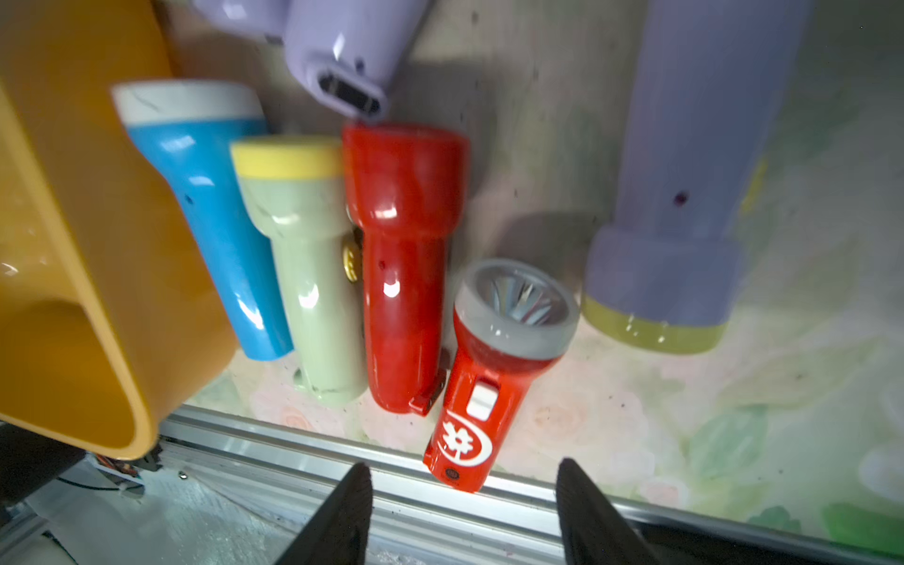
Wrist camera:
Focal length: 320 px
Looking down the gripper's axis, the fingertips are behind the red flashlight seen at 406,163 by 5 centimetres.
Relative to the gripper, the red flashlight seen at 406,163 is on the left.
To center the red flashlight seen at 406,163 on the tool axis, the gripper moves 2 centimetres left and 8 centimetres up.
